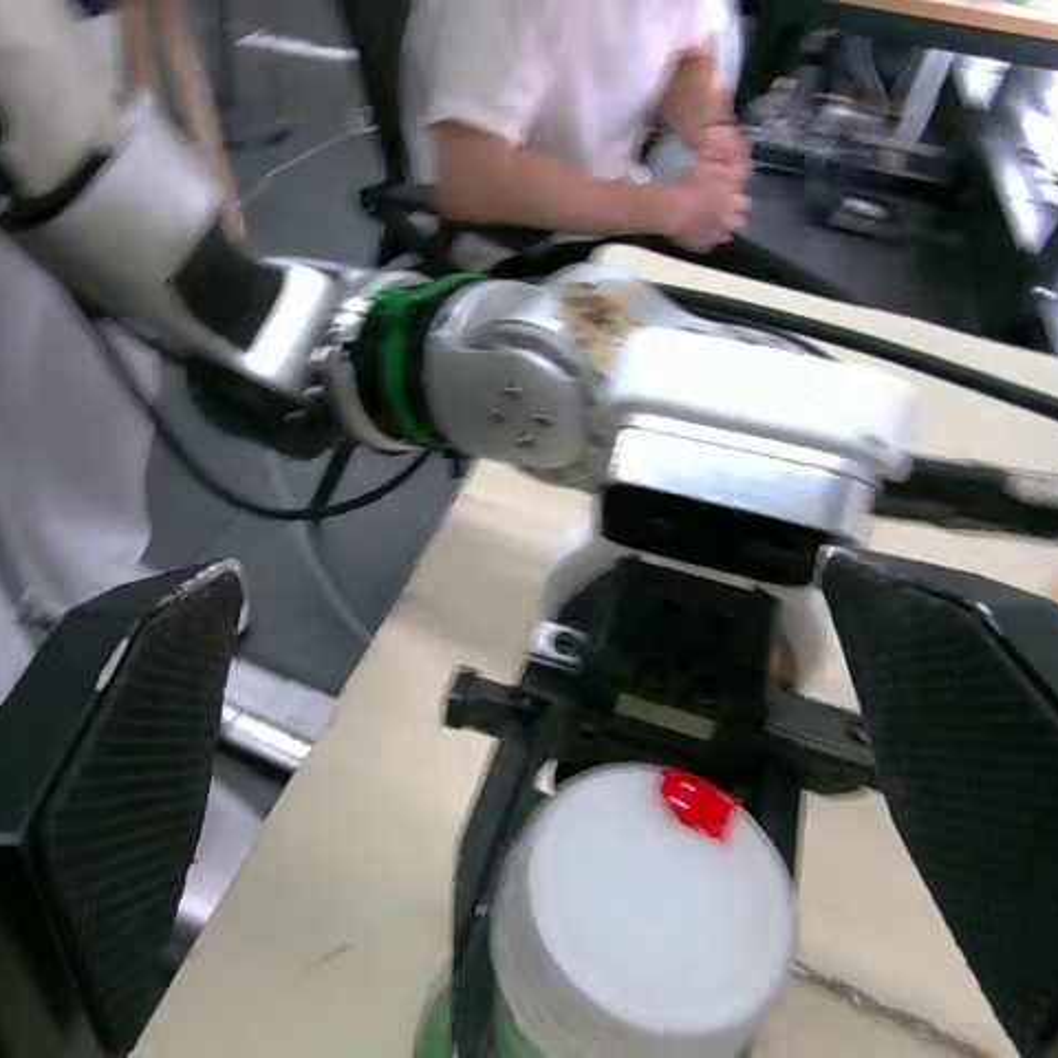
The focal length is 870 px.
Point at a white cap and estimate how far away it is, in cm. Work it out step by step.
Location: (640, 926)
Edges: (494, 911), (794, 911)
Apparent span = 794 - 494 = 300 px
True span ≈ 4.0 cm
Depth = focal length × true span / apparent span = 870 × 4.0 / 300 = 11.6 cm
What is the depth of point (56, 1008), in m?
0.064
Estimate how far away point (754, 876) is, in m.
0.113
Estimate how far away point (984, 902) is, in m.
0.073
